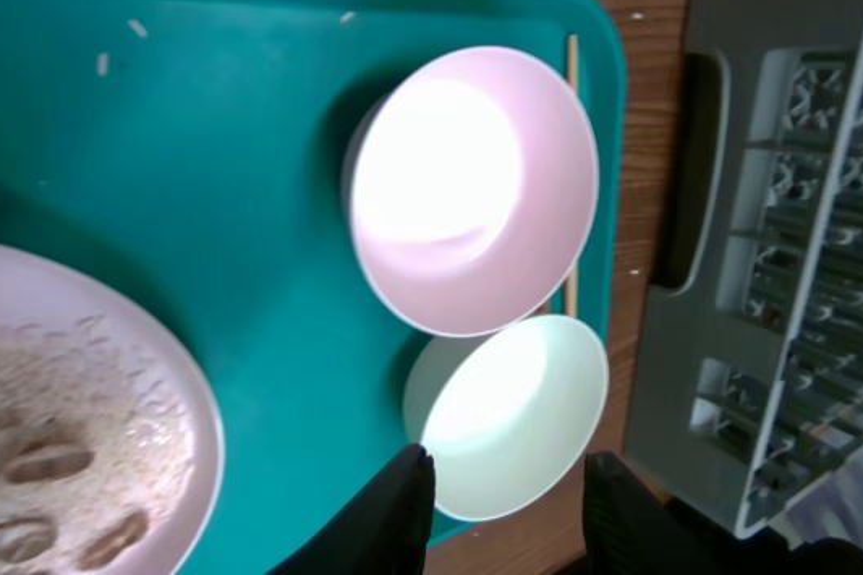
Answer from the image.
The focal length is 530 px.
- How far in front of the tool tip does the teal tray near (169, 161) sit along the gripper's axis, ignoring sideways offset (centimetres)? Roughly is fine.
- Around 12 cm
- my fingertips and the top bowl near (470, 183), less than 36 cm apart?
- Yes
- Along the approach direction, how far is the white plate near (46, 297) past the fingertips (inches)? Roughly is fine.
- Around 3 in
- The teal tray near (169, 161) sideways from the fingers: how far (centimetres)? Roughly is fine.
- Left by 12 cm
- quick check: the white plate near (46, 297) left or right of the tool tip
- Left
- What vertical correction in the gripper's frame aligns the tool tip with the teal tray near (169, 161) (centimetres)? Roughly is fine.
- Up by 3 cm
